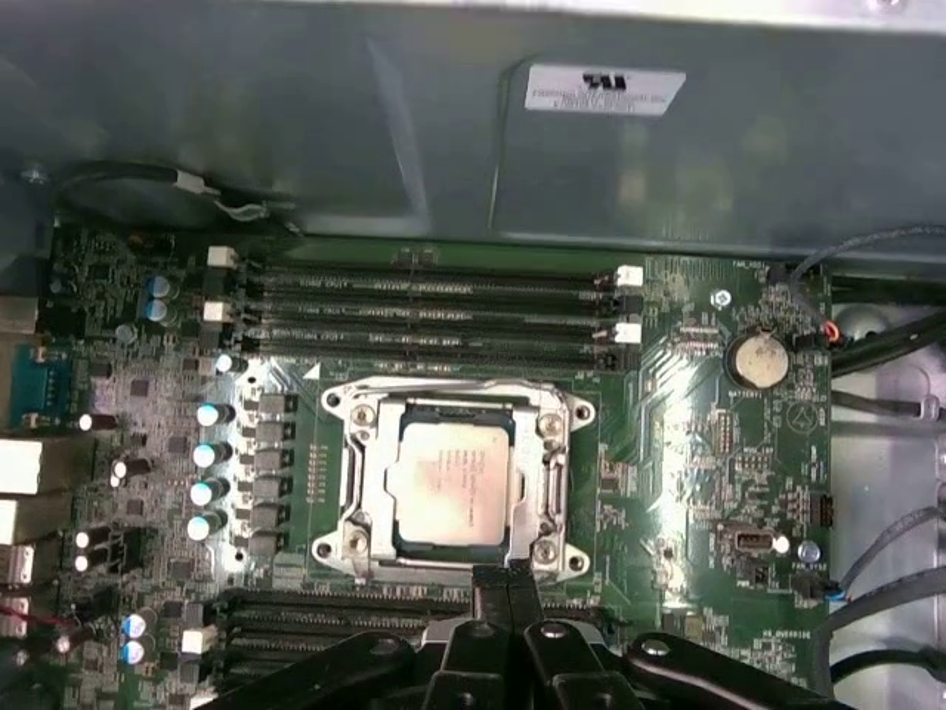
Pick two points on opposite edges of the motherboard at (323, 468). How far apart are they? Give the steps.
Real span: about 28.2 cm
Opposite edges: (40, 468), (828, 468)
Apparent span = 828 - 40 = 788 px
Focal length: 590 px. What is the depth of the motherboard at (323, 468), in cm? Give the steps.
Depth = focal length * real span / apparent span = 590 * 28.2 / 788 = 21.1 cm
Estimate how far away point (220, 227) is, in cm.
22.2
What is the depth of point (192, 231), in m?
0.228
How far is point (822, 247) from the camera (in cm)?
21.6
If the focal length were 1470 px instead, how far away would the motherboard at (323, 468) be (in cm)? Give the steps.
Depth = focal length * real span / apparent span = 1470 * 28.2 / 788 = 52.6 cm
